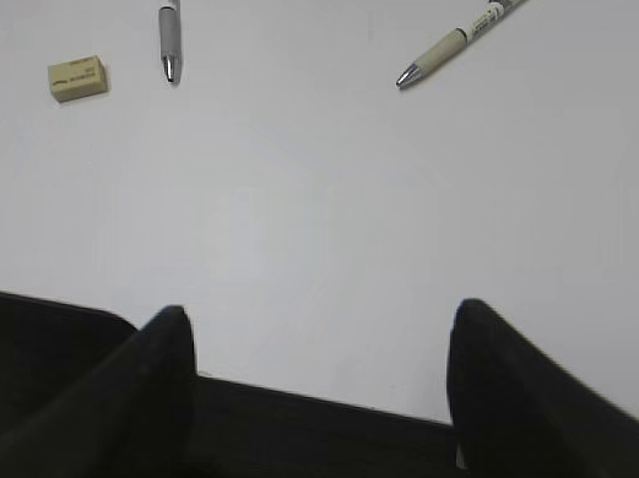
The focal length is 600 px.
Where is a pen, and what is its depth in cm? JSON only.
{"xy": [482, 20], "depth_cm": 38.4}
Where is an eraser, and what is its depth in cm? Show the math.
Pixel: (77, 77)
Edge pixels: (73, 60), (82, 97)
Apparent size = √((82 - 73)² + (97 - 60)²) = 38 px
True size ≈ 2.4 cm
Distance from the camera = focal length · true size / apparent size = 600 · 2.4 / 38 = 37.9 cm
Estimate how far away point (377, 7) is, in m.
0.402
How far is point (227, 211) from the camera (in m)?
0.351
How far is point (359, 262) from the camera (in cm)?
33.5
